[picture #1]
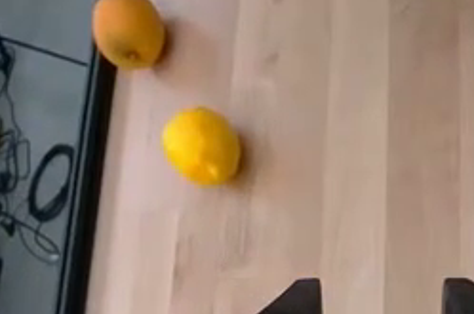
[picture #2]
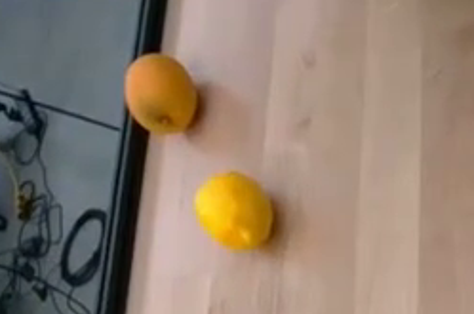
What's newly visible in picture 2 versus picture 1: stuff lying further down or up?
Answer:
up
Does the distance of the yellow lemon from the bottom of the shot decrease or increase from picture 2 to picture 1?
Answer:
increase
